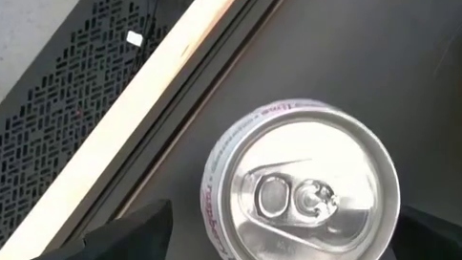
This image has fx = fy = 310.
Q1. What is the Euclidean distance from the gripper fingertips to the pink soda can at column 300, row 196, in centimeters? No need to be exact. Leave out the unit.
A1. 1

